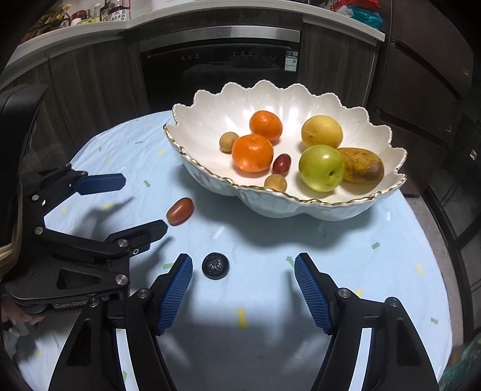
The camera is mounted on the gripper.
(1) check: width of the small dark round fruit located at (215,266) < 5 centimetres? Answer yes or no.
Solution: yes
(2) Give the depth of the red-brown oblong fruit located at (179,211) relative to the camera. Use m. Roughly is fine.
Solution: 0.17 metres
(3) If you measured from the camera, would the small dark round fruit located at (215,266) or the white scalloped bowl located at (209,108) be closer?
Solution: the small dark round fruit
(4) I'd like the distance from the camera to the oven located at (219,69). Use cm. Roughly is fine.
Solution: 54 centimetres
